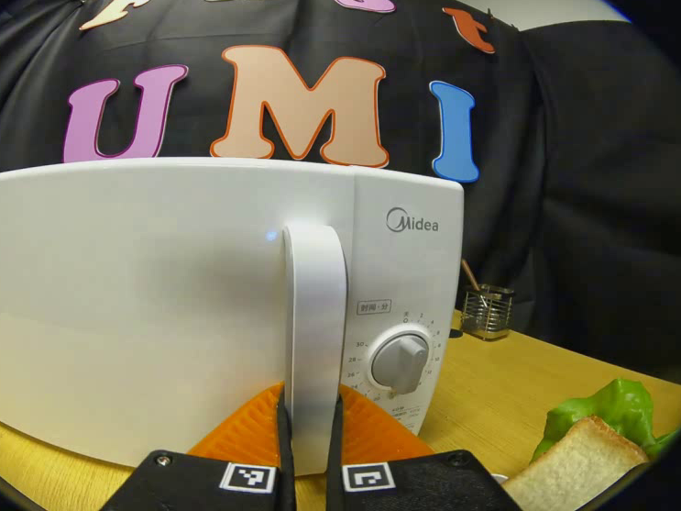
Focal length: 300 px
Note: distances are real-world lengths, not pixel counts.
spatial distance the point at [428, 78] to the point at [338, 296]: 69.3 centimeters.
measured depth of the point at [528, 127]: 66.0 centimeters.
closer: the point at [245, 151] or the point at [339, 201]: The point at [339, 201].
